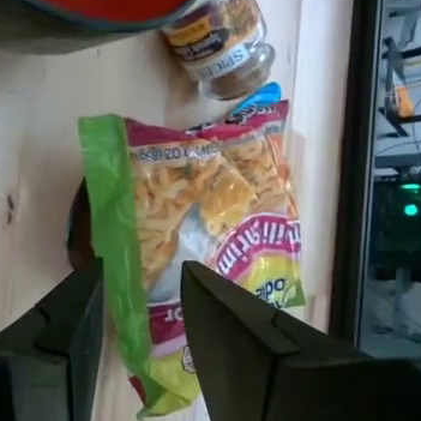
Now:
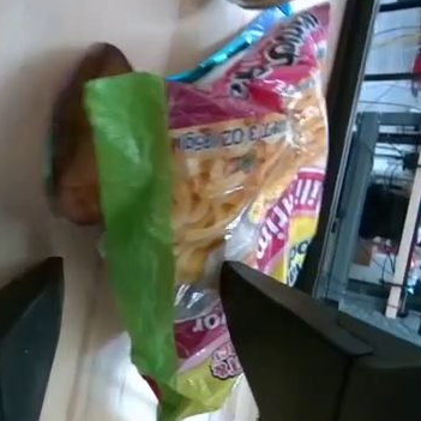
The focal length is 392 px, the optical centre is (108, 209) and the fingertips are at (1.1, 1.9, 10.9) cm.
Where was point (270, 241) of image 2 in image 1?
[235, 262]
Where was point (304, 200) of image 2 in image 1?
[272, 241]
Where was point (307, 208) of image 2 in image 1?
[276, 247]
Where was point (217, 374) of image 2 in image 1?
[187, 368]
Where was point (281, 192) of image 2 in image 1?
[242, 223]
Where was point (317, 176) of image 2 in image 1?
[286, 223]
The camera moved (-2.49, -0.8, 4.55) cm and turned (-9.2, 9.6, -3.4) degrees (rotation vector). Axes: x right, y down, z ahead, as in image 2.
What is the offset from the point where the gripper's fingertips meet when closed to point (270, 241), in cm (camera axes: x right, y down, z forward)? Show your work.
Match in image 1: (235, 262)
Lens distortion: small
Corrected for the turn = (235, 262) rotated by (9.2, -9.6, 3.4) degrees = (163, 203)
Disparity in x = 163 − 270 = -107 px
Pixels from centre = 163 − 108 = 55 px
Depth = (focal length × move right − pixels from centre × move ahead) / disparity = (392 × (-2.49) − 55 × 4.55) / (-107) = (-976.08 − 250.25) / (-107) = -1226.33 / (-107) = 11.5 cm
Right of the camera = (x − centre x) × depth / focal length = (270 − 108) × 11.5 / 392 = 4.8 cm
Down from the camera = (y − centre y) × depth / focal length = (241 − 209) × 11.5 / 392 = 0.9 cm
Offset = (right, down, depth) − fingertips = (4.8, 0.9, 11.5) − (1.1, 1.9, 10.9) = (3.7, -1.0, 0.6) cm
Would the fingertips close on that exact spot? maybe
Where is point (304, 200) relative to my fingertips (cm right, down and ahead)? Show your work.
Match in image 1: (272, 241)
Lens distortion: small
Corrected for the turn = (272, 241) rotated by (9.2, -9.6, 3.4) degrees = (199, 185)
Disparity in x = 199 − 304 = -105 px
Pixels from centre = 199 − 108 = 91 px
Depth = (focal length × move right − pixels from centre × move ahead) / disparity = (392 × (-2.49) − 91 × 4.55) / (-105) = (-976.08 − 414.05) / (-105) = -1390.13 / (-105) = 13.2 cm
Right of the camera = (x − centre x) × depth / focal length = (304 − 108) × 13.2 / 392 = 6.6 cm
Down from the camera = (y − centre y) × depth / focal length = (200 − 209) × 13.2 / 392 = -0.3 cm
Offset = (right, down, depth) − fingertips = (6.6, -0.3, 13.2) − (1.1, 1.9, 10.9) = (5.5, -2.2, 2.3) cm
Would the fingertips close on that exact spot? no
